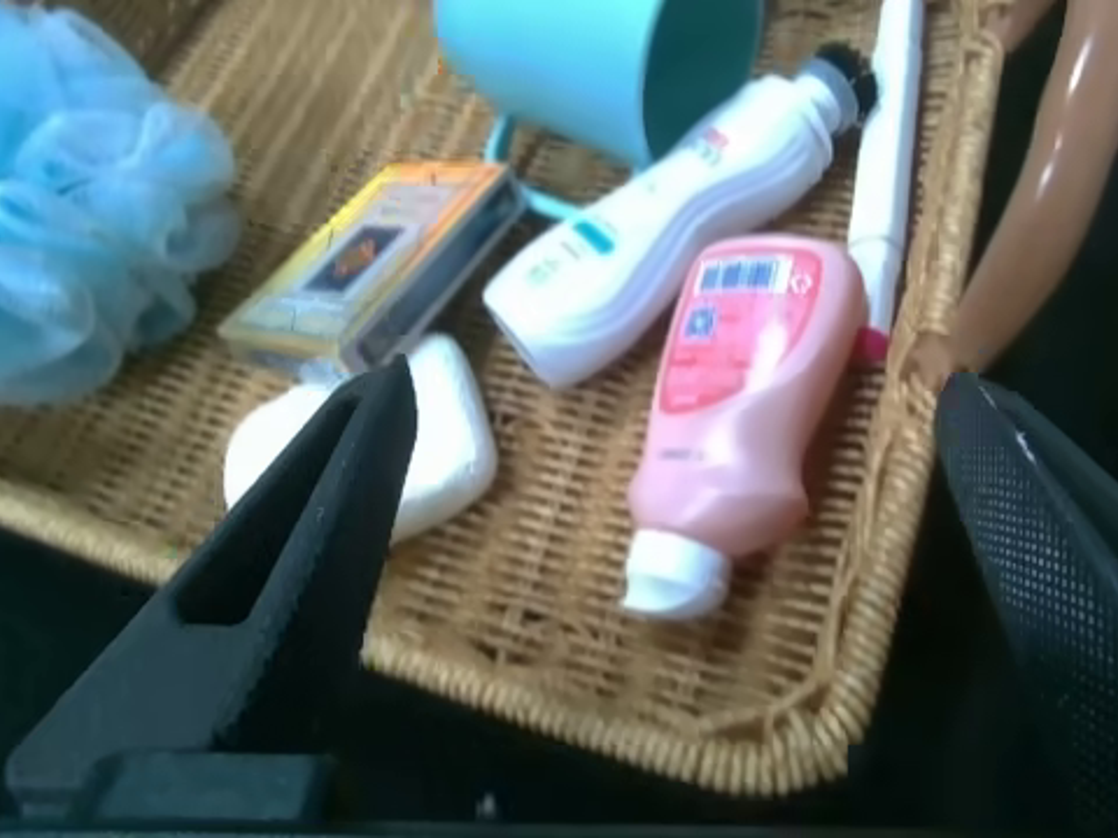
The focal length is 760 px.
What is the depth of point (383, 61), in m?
0.338
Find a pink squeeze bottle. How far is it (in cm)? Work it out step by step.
Position in the image: (772, 310)
Edge pixels: (680, 617), (793, 235)
Apparent size = √((793 - 680)² + (617 - 235)²) = 398 px
Physical size ≈ 11.2 cm
Distance from the camera = focal length × physical size / apparent size = 760 × 11.2 / 398 = 21.4 cm
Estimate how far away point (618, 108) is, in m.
0.230
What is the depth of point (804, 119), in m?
0.231
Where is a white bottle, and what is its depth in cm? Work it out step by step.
Position in the image: (585, 287)
Edge pixels: (515, 344), (852, 91)
Apparent size = √((852 - 515)² + (344 - 91)²) = 421 px
Physical size ≈ 13.3 cm
Distance from the camera = focal length × physical size / apparent size = 760 × 13.3 / 421 = 24.0 cm
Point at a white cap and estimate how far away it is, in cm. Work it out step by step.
Position in the image: (678, 571)
Edge pixels: (628, 567), (725, 592)
Apparent size = √((725 - 628)² + (592 - 567)²) = 100 px
Physical size ≈ 2.6 cm
Distance from the camera = focal length × physical size / apparent size = 760 × 2.6 / 100 = 19.8 cm
